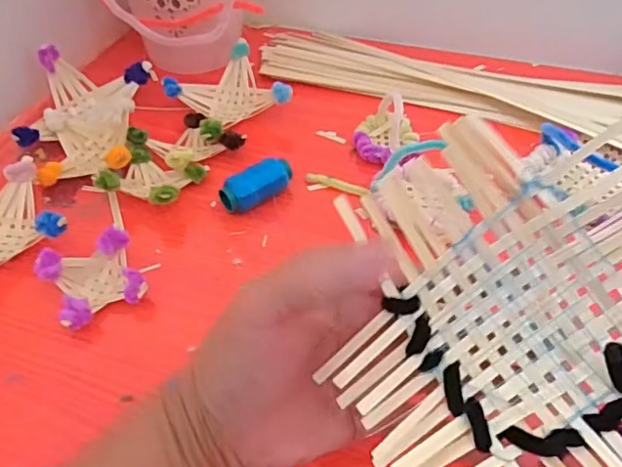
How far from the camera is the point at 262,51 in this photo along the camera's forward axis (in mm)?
535

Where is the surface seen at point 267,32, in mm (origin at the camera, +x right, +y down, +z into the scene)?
(-46, -212, 577)

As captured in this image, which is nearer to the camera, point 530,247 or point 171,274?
point 530,247

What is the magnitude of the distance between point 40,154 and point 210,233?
173mm

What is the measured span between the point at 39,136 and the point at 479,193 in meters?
0.354

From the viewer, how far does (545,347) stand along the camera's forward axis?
0.758ft

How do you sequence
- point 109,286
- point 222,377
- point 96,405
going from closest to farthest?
point 222,377
point 96,405
point 109,286

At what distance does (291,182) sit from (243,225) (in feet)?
0.187

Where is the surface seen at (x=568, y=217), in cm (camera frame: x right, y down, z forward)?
(10.7, -0.7, 22.7)

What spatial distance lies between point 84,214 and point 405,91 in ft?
0.963

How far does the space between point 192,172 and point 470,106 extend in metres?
0.246

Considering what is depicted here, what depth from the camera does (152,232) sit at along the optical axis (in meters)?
0.392

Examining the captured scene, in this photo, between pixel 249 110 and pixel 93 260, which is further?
pixel 249 110

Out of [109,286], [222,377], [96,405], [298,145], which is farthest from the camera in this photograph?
[298,145]

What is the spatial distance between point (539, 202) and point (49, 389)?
276 mm

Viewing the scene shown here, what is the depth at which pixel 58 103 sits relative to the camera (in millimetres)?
459

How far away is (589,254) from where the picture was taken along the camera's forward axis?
0.740ft

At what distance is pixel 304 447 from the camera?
0.235 metres

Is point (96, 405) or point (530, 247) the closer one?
point (530, 247)

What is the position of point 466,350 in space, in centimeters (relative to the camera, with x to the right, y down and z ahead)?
(6.7, 5.0, 23.4)

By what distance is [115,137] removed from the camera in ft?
1.455

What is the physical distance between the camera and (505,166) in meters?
0.227

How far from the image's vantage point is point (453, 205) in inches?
9.06
